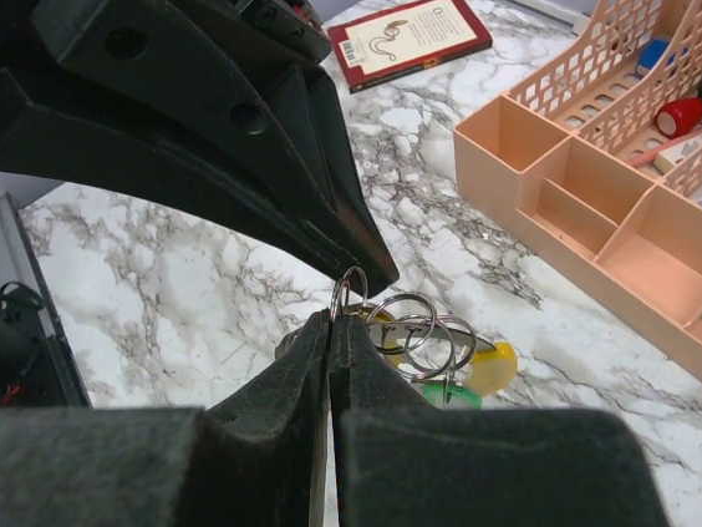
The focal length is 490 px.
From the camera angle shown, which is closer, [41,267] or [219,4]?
[219,4]

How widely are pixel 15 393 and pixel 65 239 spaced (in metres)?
0.200

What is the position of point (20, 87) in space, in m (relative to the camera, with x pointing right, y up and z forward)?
(-0.065, 0.035, 0.096)

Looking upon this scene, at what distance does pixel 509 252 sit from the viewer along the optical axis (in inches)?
18.30

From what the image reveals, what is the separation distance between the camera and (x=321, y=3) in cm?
77.7

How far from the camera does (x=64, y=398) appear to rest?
476 mm

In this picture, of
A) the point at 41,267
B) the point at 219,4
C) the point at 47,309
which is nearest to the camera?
the point at 219,4

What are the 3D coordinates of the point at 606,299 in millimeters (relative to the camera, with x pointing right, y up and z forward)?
(215, -30, 406)

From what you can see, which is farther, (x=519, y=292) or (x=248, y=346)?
(x=248, y=346)

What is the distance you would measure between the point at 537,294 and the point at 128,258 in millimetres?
445

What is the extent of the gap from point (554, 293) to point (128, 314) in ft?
1.404

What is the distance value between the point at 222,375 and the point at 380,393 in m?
0.402

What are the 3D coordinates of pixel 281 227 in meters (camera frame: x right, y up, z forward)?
(-0.021, 0.011, 0.146)

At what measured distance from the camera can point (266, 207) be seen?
14.1cm

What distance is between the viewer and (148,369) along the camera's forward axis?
48.0cm

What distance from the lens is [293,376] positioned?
0.094 metres

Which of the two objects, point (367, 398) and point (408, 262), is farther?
point (408, 262)

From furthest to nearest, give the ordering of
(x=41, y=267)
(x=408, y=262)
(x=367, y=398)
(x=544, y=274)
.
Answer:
(x=41, y=267)
(x=408, y=262)
(x=544, y=274)
(x=367, y=398)

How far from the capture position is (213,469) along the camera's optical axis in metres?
0.035

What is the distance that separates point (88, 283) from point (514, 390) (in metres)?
0.469

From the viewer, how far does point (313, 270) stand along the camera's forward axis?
0.502 meters

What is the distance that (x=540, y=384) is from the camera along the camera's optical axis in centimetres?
39.2

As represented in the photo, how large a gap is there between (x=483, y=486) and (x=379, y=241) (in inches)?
5.67
